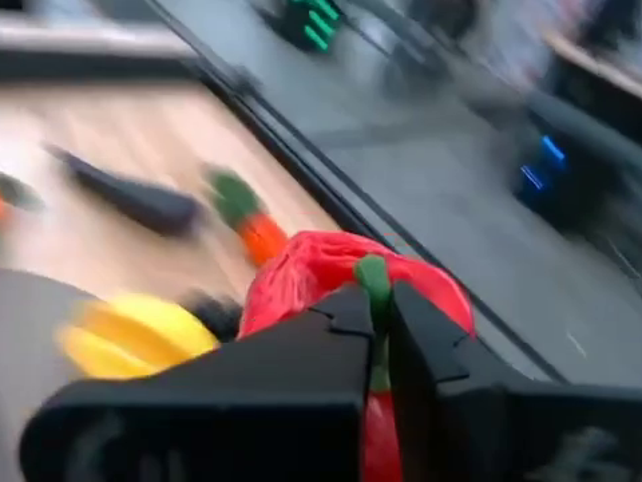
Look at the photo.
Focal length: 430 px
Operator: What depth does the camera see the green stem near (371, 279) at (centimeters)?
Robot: 10.3 cm or so.
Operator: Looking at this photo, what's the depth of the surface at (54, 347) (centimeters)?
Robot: I'd say 29.6 cm.
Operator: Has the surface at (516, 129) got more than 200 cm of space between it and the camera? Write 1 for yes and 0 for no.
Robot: 1
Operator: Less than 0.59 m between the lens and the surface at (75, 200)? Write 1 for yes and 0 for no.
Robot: 1
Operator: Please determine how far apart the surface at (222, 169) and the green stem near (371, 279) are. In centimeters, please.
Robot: Around 45.8 cm, point to point.
